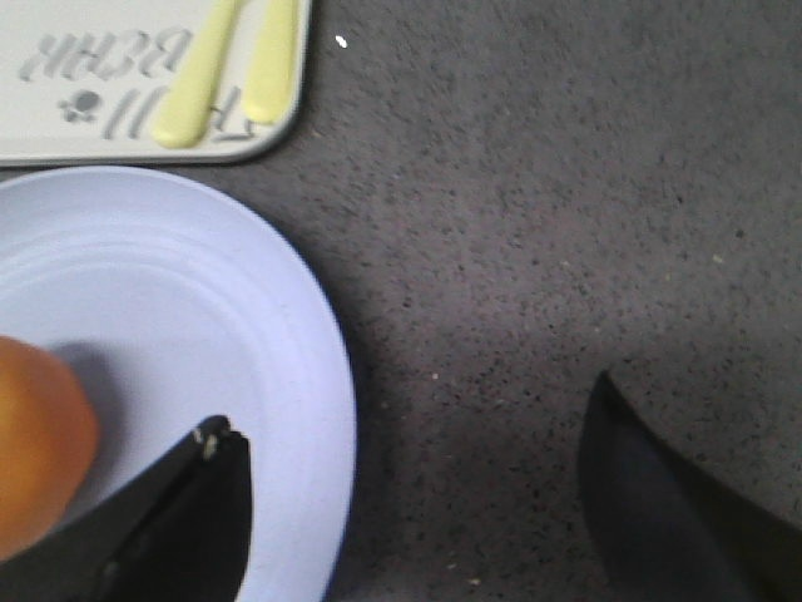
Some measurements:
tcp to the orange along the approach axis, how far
Close to 75 mm.

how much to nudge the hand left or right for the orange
About 116 mm to the left, I think.

